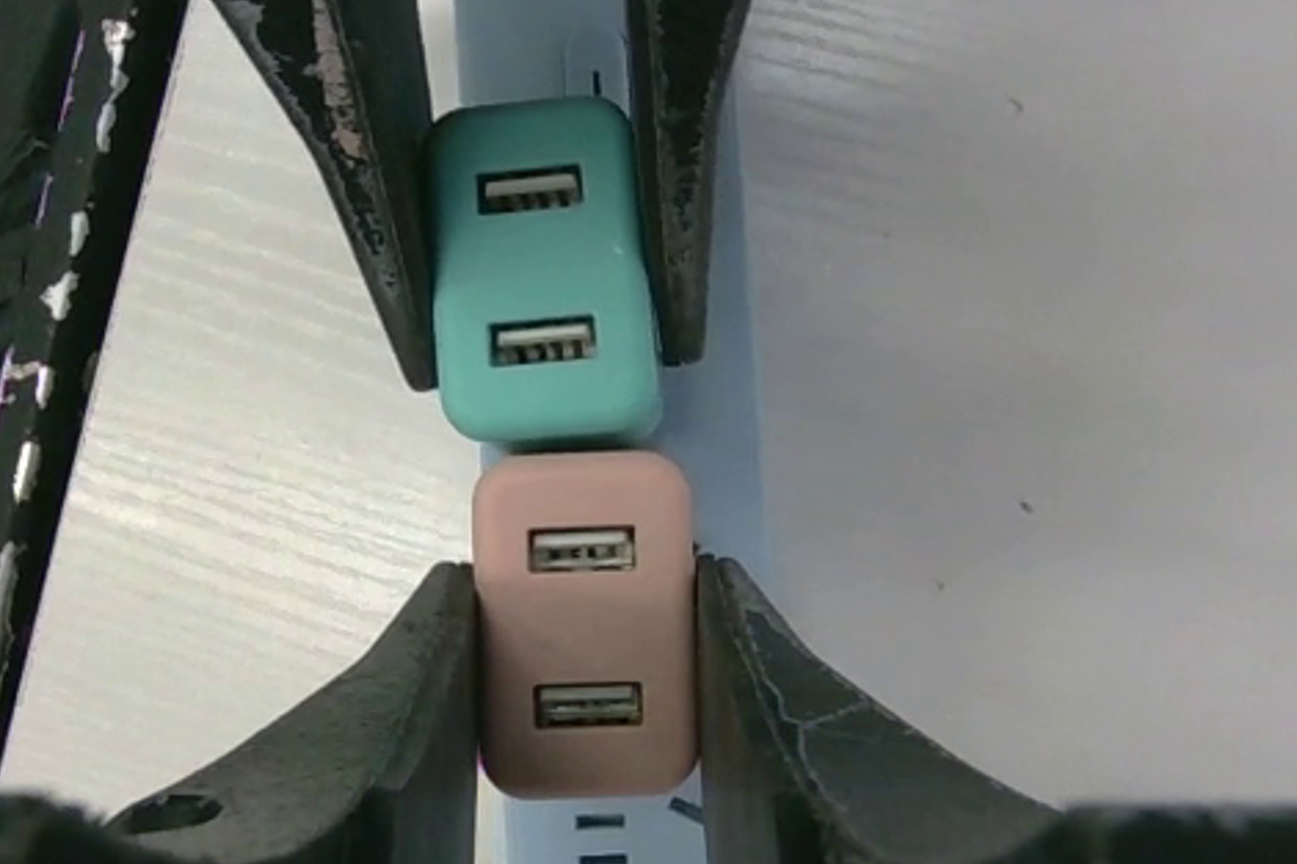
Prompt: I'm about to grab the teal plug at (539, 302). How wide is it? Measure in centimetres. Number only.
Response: 2.4

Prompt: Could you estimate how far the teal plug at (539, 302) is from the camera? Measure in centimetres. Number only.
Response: 13.9

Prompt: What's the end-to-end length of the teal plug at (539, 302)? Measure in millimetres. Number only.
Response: 41

